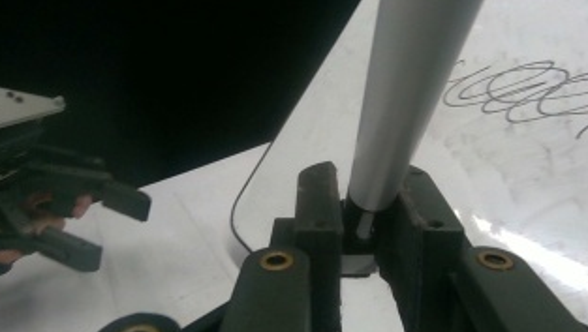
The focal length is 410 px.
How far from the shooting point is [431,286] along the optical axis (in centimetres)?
7.2

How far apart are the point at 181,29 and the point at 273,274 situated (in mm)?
579

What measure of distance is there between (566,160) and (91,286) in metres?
0.394

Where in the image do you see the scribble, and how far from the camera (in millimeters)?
(541, 90), 218 millimeters

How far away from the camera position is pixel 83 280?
398mm

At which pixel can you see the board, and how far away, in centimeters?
[583,194], 18.0 centimeters

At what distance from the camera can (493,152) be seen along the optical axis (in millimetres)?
223

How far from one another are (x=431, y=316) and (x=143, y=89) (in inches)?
23.40

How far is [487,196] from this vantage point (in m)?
0.214

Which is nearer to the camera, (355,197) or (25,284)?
(355,197)

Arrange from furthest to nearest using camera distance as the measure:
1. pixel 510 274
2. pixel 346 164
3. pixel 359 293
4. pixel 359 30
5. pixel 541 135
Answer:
1. pixel 359 30
2. pixel 346 164
3. pixel 359 293
4. pixel 541 135
5. pixel 510 274

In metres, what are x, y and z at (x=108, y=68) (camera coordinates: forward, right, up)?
(0.580, -0.253, 0.134)

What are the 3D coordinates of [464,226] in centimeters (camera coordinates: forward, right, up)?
(21.5, 9.4, -3.3)

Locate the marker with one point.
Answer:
(414, 62)

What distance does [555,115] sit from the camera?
0.678 ft

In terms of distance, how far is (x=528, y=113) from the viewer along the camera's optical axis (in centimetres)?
21.7

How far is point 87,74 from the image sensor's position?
0.576 m

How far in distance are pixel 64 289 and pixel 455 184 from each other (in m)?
0.360

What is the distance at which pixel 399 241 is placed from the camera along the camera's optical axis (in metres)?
0.082

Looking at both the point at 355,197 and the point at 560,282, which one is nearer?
the point at 355,197
